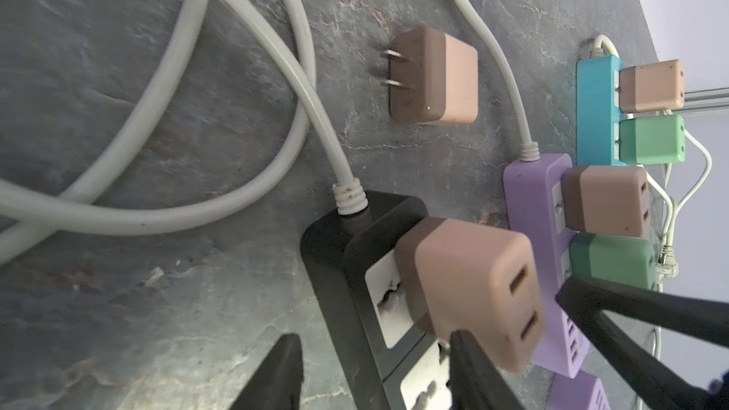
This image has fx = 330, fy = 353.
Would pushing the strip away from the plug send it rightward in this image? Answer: no
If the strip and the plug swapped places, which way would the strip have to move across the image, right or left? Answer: right
